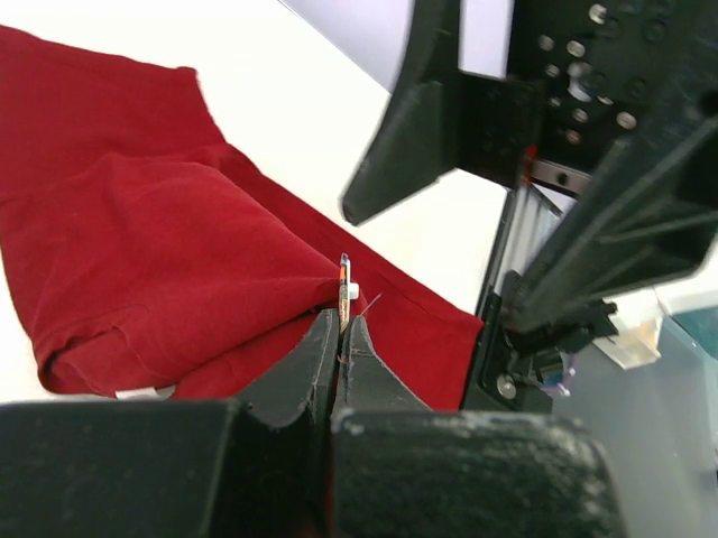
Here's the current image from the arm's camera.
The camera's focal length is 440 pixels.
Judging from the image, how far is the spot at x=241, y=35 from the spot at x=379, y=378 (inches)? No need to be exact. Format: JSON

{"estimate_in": 24}

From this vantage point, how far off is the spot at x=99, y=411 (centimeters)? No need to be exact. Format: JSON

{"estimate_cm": 3}

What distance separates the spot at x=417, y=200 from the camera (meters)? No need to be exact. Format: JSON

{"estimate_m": 0.61}

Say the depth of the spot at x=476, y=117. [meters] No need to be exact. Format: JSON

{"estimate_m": 0.22}

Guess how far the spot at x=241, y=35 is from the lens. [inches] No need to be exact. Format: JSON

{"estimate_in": 22}

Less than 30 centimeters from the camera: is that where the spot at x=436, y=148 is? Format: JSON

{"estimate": true}

